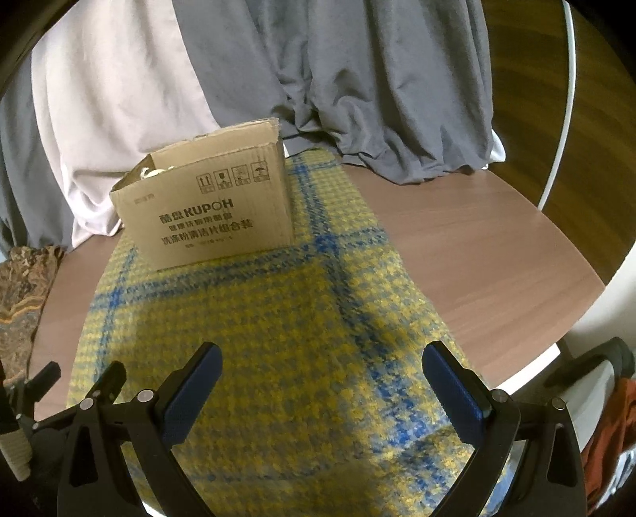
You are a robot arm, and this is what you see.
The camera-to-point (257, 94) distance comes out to 402 millimetres.
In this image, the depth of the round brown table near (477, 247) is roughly 319 millimetres.
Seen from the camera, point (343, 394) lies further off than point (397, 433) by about 30 millimetres.
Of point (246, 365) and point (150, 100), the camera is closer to point (246, 365).
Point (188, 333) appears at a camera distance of 251 millimetres.
